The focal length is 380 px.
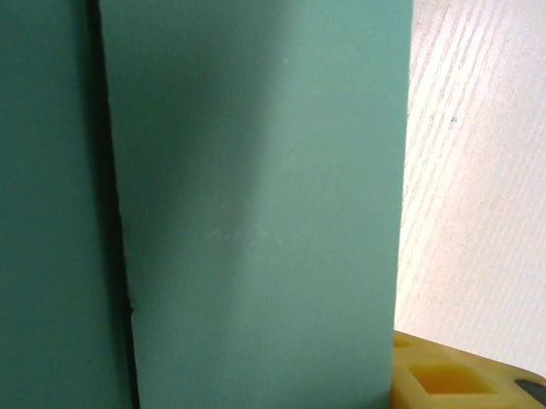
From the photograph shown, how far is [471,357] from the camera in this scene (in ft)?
0.238

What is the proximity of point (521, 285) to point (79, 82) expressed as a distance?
189 millimetres

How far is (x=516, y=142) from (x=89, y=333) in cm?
16.7

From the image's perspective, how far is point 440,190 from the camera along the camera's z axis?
15.8 cm

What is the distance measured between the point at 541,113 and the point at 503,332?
0.098m

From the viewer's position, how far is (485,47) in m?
0.146

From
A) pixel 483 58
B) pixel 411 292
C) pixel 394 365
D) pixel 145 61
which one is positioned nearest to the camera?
pixel 145 61

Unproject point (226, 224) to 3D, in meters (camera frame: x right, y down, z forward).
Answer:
(-0.007, 0.003, 0.055)

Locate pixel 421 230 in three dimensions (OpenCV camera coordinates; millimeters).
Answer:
(63, 11, 162)

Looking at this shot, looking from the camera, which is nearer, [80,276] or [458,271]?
[80,276]

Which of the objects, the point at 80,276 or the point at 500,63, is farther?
the point at 500,63

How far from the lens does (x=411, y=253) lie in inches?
6.44

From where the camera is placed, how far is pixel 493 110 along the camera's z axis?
0.499 feet

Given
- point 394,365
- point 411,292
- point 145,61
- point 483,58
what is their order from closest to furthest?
point 145,61, point 394,365, point 483,58, point 411,292

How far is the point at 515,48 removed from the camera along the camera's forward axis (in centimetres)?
14.7

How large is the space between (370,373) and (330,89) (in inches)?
1.83

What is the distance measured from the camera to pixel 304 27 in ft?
0.168

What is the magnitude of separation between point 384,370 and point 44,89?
6.7 cm

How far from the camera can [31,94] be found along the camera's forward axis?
0.048m

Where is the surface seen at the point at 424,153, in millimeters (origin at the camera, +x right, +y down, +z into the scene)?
(61, -21, 154)

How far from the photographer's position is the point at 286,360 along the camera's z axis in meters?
0.061

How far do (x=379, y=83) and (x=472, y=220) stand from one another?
12.9 cm

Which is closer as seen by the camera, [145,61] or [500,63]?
[145,61]
